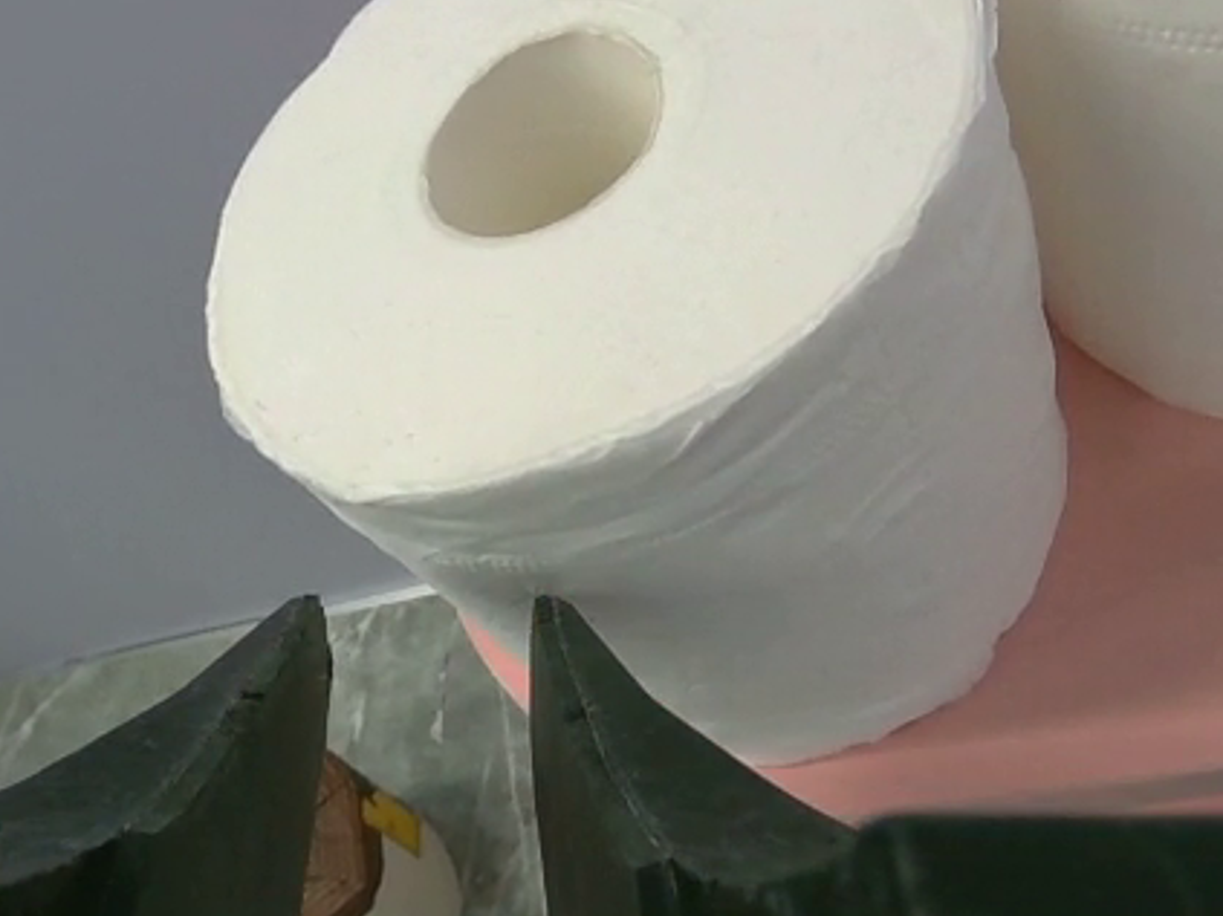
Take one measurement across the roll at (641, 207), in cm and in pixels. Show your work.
Physical size ~ 13.8 cm
Opposite edges: (375, 1), (1054, 527)
Size in pixels = sqrt((1054 - 375)**2 + (527 - 1)**2) = 859 px
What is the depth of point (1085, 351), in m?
0.202
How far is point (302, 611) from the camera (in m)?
0.139
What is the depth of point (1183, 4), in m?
0.124
